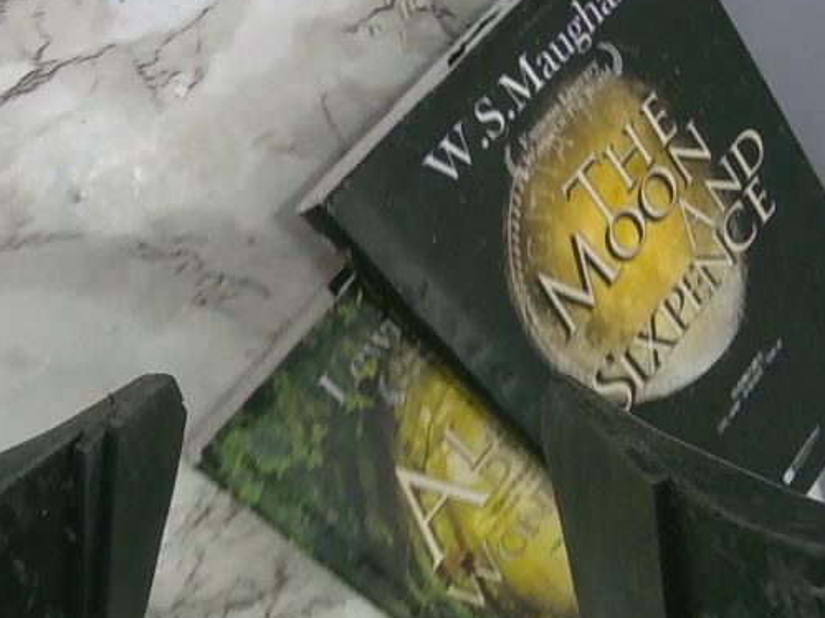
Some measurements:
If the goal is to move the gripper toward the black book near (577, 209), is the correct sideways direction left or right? Right
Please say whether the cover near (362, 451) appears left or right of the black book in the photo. Left
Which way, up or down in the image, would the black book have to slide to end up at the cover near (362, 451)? Down
